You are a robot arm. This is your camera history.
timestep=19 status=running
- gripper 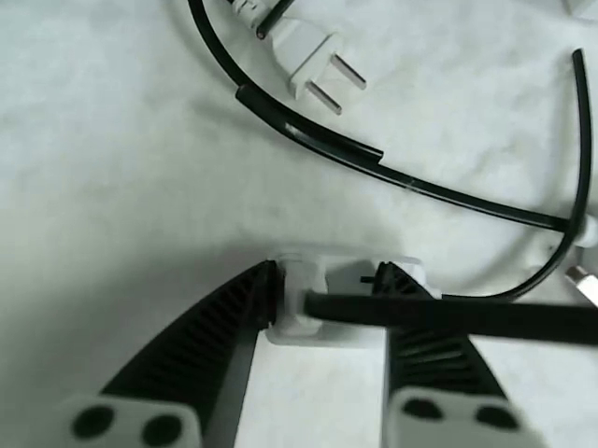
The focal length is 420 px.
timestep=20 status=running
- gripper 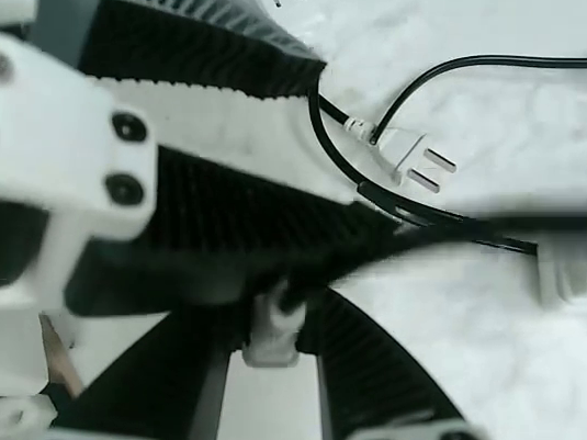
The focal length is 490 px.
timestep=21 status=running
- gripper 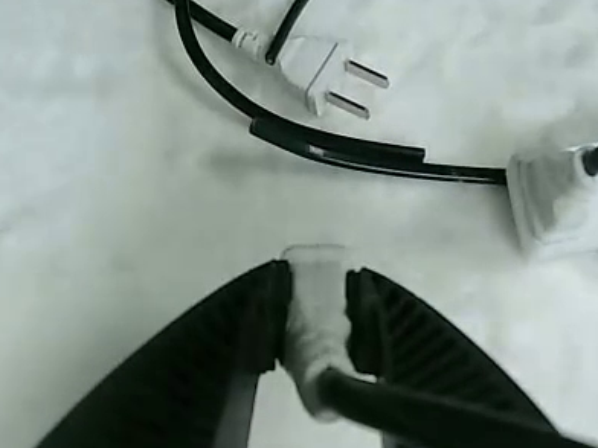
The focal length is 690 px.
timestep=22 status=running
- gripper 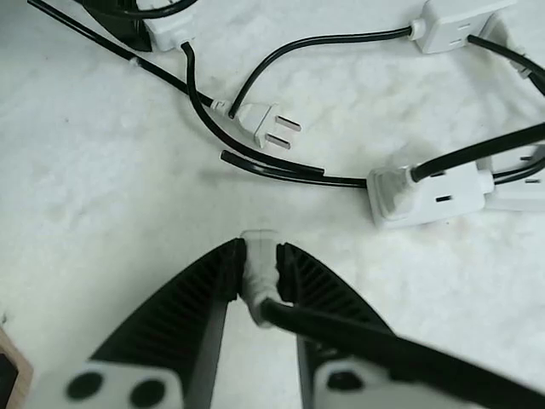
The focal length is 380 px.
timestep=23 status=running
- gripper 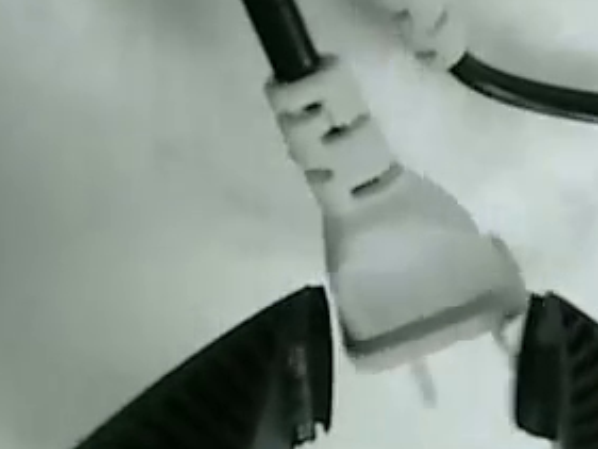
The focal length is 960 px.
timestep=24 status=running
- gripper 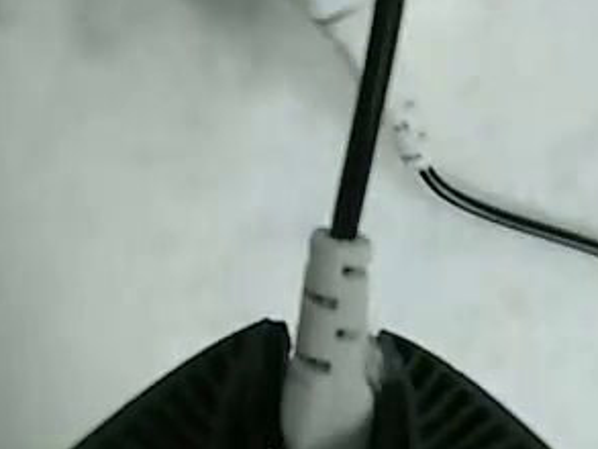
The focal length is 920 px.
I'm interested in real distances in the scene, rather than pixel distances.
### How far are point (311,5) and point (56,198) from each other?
About 7.2 centimetres

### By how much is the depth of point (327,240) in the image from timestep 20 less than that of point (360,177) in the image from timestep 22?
11.8 centimetres

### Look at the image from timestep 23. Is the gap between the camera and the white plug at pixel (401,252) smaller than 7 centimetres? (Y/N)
N

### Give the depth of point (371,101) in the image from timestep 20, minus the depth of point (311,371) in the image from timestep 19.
10.6 centimetres

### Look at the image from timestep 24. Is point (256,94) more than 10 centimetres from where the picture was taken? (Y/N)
Y

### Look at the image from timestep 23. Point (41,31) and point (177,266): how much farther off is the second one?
About 2.5 centimetres

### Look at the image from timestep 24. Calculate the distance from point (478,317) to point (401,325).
About 1.8 centimetres

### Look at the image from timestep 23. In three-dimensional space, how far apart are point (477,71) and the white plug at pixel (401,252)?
About 3.2 centimetres

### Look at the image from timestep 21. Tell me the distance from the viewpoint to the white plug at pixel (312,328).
About 12.1 centimetres

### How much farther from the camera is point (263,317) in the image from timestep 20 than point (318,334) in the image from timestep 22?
3.1 centimetres

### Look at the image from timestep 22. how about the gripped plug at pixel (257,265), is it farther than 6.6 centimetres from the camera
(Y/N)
Y

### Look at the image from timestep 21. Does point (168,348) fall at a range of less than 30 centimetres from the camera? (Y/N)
Y

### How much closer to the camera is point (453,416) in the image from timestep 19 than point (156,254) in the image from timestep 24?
13.5 centimetres

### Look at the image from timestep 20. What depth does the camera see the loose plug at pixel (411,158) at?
About 22.9 centimetres

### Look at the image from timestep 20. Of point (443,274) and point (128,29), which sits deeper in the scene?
Point (443,274)

